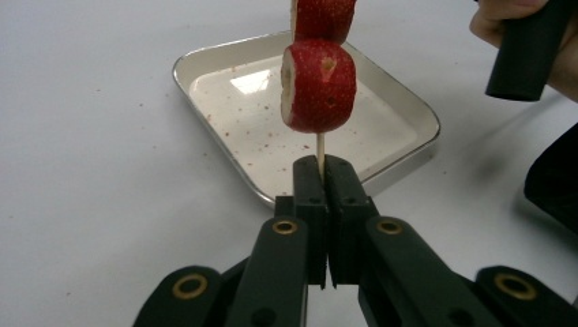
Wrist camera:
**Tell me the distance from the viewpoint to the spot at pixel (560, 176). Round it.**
7 inches

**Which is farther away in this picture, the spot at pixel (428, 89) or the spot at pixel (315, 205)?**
the spot at pixel (428, 89)

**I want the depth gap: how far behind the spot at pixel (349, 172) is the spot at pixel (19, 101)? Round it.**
4 inches

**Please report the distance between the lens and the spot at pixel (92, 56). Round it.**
9 inches

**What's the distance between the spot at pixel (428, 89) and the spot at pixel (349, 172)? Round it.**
9 inches

